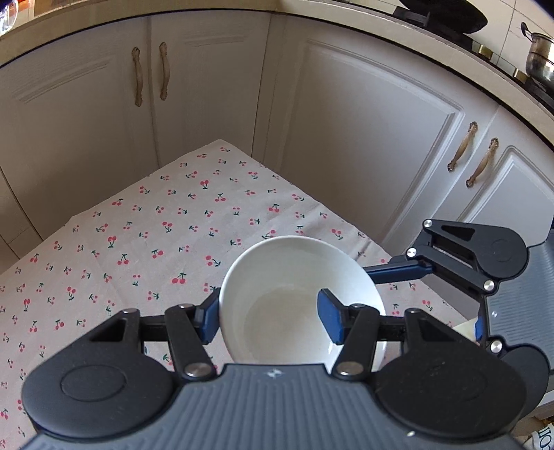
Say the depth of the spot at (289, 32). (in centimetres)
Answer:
56.1 centimetres
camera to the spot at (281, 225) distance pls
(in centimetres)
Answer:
32.0 centimetres
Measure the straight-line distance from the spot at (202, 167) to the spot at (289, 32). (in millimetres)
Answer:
521 millimetres
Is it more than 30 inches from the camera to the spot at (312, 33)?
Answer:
no
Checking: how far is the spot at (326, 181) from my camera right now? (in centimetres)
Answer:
79.9 centimetres
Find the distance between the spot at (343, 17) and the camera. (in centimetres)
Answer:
40.8 centimetres
